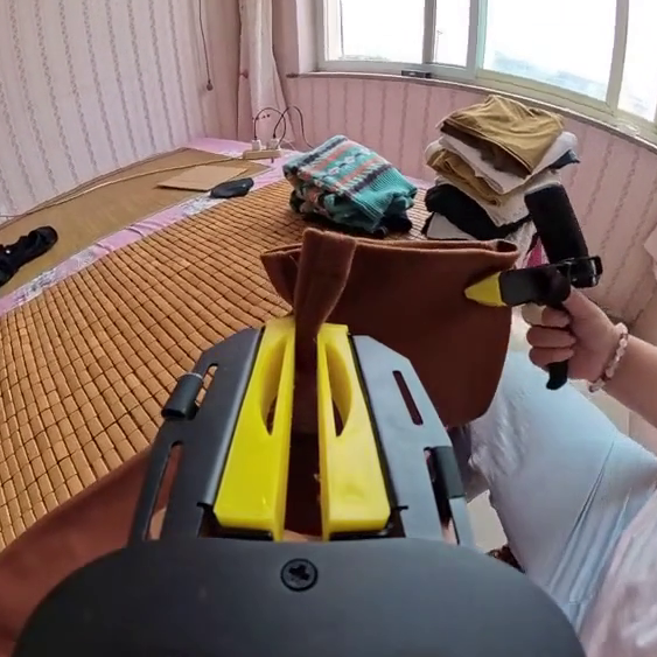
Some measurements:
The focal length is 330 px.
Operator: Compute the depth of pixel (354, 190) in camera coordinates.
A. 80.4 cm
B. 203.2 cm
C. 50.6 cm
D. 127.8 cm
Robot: A.
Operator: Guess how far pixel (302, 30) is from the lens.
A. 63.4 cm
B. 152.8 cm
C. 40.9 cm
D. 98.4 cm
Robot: B.
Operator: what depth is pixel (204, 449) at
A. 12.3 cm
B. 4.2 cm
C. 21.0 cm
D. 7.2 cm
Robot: D.
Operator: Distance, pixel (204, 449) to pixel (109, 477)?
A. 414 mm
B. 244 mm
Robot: A.
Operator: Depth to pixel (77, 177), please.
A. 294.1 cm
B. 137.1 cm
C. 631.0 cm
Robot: B.
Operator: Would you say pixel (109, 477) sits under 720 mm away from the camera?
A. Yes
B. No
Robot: A.
